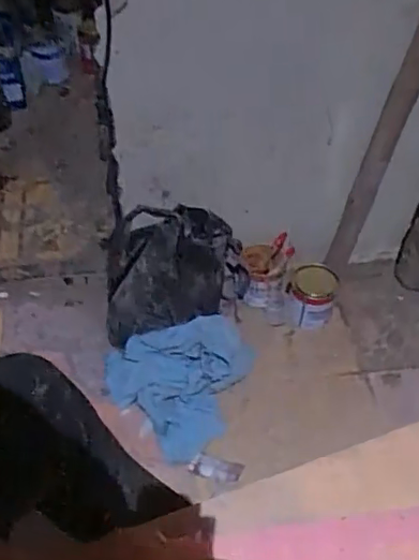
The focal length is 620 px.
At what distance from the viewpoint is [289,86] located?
1.260 m

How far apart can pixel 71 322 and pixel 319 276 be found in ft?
1.913

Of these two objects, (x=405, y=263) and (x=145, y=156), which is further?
(x=405, y=263)

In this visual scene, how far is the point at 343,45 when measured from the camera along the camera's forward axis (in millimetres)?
1205

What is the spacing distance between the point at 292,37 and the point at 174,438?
0.760 metres

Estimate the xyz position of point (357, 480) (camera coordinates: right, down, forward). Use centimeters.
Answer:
(17.8, 24.1, 72.2)

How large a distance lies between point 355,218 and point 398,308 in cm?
22.9

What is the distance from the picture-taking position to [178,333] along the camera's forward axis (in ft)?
4.202

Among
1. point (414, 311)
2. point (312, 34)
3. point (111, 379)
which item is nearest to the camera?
point (312, 34)

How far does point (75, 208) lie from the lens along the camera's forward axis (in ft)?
5.560

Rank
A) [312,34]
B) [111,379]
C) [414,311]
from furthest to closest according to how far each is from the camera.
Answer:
[414,311] > [111,379] > [312,34]

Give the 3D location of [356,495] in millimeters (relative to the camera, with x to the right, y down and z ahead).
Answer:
(176, 257, 713)

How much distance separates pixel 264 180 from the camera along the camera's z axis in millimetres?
1462

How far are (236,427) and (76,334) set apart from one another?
439mm

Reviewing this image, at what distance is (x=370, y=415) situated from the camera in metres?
1.258

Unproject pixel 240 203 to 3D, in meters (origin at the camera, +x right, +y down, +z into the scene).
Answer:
(0.072, -0.174, 1.507)

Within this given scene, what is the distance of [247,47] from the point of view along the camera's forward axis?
3.891 feet

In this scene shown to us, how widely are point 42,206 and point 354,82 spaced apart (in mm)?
866

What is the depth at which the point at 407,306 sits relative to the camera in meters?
1.460

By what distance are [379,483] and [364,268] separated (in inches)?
34.62

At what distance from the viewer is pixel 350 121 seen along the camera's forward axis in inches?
51.48

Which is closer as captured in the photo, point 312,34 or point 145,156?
point 312,34

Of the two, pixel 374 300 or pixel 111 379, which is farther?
pixel 374 300
